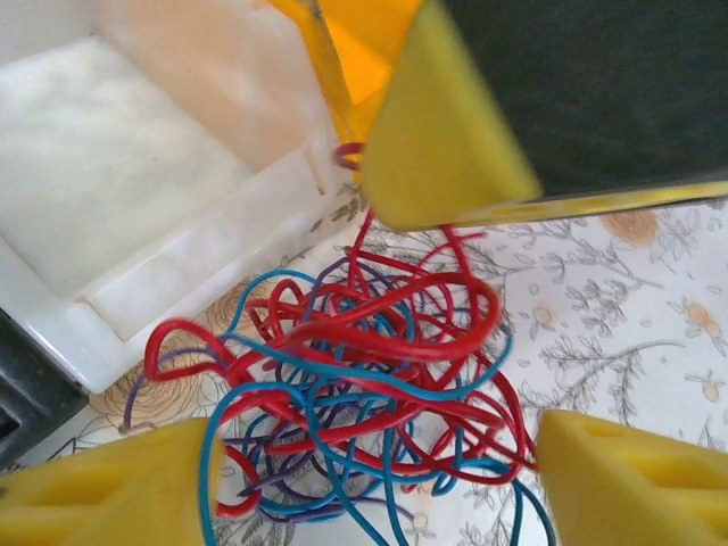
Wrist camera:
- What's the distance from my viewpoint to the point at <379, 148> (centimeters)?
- about 8.3 cm
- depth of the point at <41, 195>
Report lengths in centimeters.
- about 18.4 cm
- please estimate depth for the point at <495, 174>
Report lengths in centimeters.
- about 6.2 cm
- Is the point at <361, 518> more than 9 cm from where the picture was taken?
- yep
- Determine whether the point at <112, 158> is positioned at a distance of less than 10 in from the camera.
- yep
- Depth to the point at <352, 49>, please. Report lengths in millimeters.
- about 270 mm
